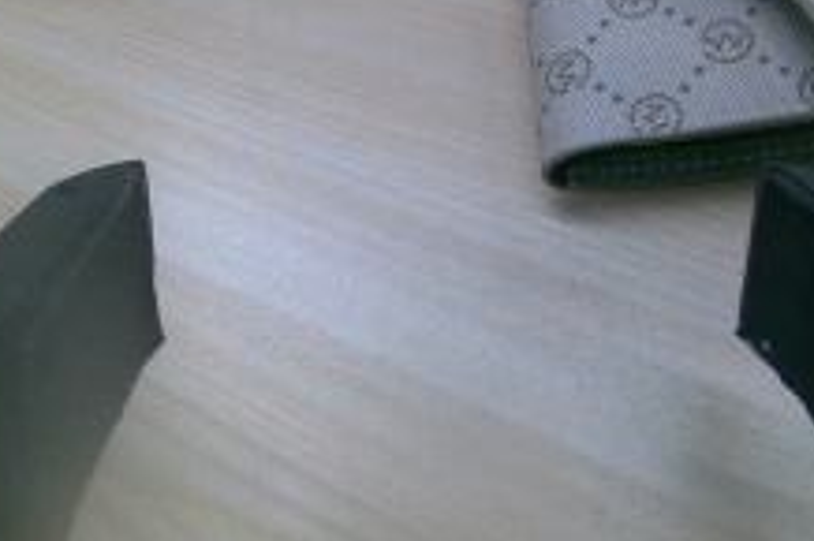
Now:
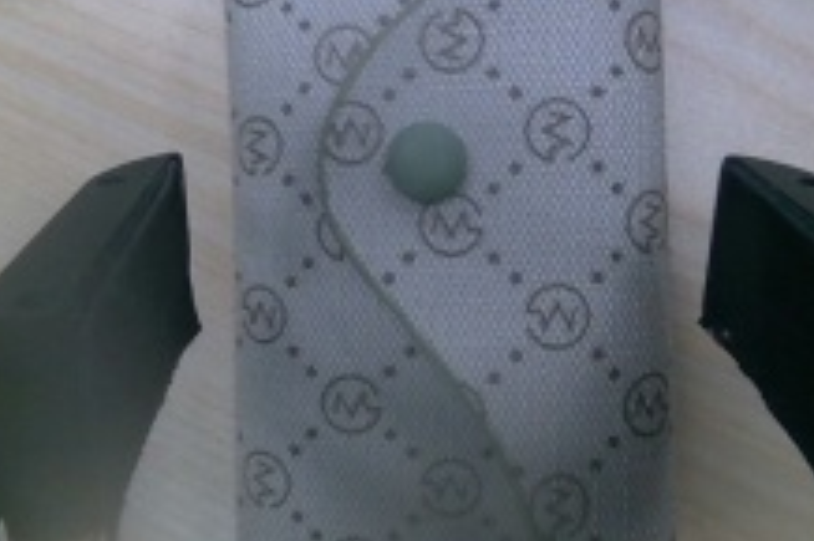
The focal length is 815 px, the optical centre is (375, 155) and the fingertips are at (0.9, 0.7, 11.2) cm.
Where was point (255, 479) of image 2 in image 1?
[559, 77]
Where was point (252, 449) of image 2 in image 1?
[557, 54]
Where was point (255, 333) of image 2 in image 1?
out of view
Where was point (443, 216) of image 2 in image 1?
out of view
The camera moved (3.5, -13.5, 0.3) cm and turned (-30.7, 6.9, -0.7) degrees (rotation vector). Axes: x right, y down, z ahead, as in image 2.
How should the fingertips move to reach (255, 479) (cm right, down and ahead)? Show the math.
Match in image 1: (559, 77)
Lens distortion: small
Corrected for the turn = (559, 77) rotated by (30.7, -6.9, 0.7) degrees = (490, -430)
Disparity in y = -430 - 479 = -909 px
Pixels from centre = -430 - 155 = -585 px
Depth = (focal length × move down - pixels from centre × move ahead) / disparity = (815 × (-13.5) - (-585) × 0.3) / (-909) = (-11002.5 - (-175.5)) / (-909) = -10827 / (-909) = 11.9 cm
Right of the camera = (x - centre x) × depth / focal length = (255 - 375) × 11.9 / 815 = -1.8 cm
Down from the camera = (y - centre y) × depth / focal length = (479 - 155) × 11.9 / 815 = 4.7 cm
From the fingertips = (right, down, depth) - fingertips = (-1.8, 4.7, 11.9) - (0.9, 0.7, 11.2) = (-2.7, 4.0, 0.7) cm
Would the fingertips close on that exact spot? no
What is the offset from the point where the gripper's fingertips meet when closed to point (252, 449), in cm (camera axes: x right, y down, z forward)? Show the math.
Match in image 1: (557, 54)
Lens distortion: small
Corrected for the turn = (557, 54) rotated by (30.7, -6.9, 0.7) degrees = (491, -465)
Disparity in y = -465 - 449 = -914 px
Pixels from centre = -465 - 155 = -620 px
Depth = (focal length × move down - pixels from centre × move ahead) / disparity = (815 × (-13.5) - (-620) × 0.3) / (-914) = (-11002.5 - (-186)) / (-914) = -10816.5 / (-914) = 11.8 cm
Right of the camera = (x - centre x) × depth / focal length = (252 - 375) × 11.8 / 815 = -1.8 cm
Down from the camera = (y - centre y) × depth / focal length = (449 - 155) × 11.8 / 815 = 4.3 cm
From the fingertips = (right, down, depth) - fingertips = (-1.8, 4.3, 11.8) - (0.9, 0.7, 11.2) = (-2.7, 3.6, 0.6) cm
Would the fingertips close on that exact spot? no
